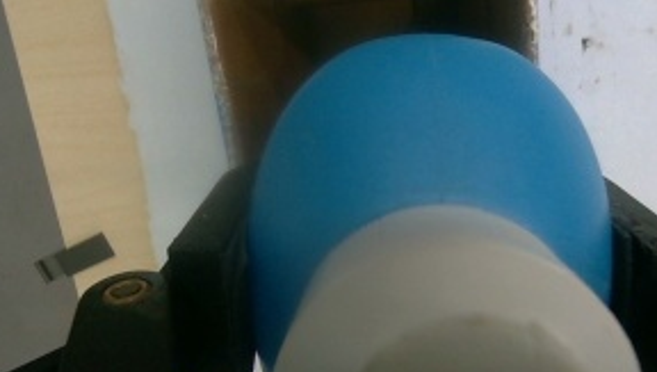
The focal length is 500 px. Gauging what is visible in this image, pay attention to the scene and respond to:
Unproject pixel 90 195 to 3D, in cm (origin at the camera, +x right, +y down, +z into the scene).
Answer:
(-17.3, 0.6, 36.9)

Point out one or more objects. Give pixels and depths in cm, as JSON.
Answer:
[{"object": "blue bottle", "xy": [423, 188], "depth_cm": 7.1}]

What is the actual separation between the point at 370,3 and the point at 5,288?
3.646 feet

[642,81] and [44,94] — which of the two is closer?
[642,81]

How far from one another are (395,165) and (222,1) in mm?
118

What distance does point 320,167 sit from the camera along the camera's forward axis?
0.08 meters

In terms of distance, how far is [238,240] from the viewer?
0.08 m

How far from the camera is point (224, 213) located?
87 mm

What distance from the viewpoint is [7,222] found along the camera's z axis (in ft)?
3.45

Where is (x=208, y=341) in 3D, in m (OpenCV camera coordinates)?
(-0.018, 0.024, 0.078)

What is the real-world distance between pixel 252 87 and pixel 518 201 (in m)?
0.13

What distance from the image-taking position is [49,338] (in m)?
1.11

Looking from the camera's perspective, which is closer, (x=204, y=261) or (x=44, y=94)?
(x=204, y=261)

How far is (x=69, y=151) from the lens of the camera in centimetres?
36.2

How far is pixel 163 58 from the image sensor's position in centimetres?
33.0

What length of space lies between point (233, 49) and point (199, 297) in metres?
0.11

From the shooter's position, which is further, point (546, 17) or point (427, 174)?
point (546, 17)

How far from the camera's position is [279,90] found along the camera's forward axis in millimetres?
220
